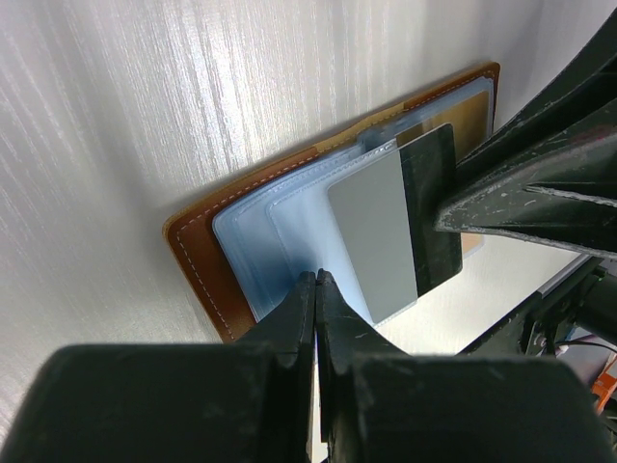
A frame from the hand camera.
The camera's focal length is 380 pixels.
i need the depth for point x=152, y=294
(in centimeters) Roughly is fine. Roughly 12 cm.
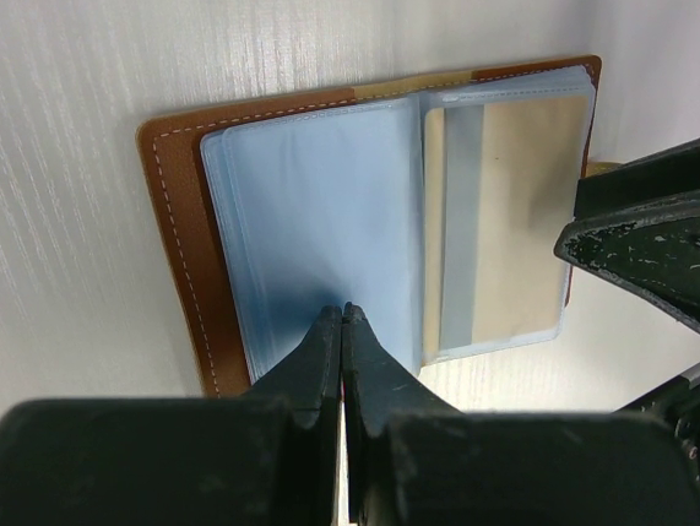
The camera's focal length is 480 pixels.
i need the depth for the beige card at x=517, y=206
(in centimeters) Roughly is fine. Roughly 16 cm.
